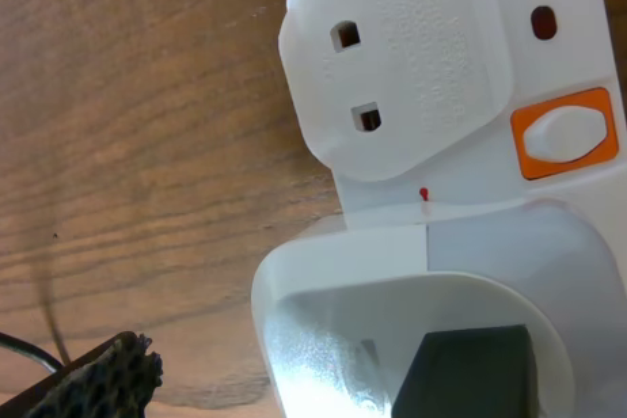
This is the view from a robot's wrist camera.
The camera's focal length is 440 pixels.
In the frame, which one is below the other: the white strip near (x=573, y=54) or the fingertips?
The fingertips appear below the white strip near (x=573, y=54) in the frame.
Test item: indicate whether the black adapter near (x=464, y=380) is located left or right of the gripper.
The black adapter near (x=464, y=380)? right.
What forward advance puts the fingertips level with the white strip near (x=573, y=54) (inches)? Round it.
1 in ahead.
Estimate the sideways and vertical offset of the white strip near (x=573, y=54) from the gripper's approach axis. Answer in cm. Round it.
You'd move 5 cm right and 6 cm up.
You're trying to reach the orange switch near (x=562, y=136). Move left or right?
Pretty sure it's right.
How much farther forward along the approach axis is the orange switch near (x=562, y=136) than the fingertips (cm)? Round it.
2 cm more.
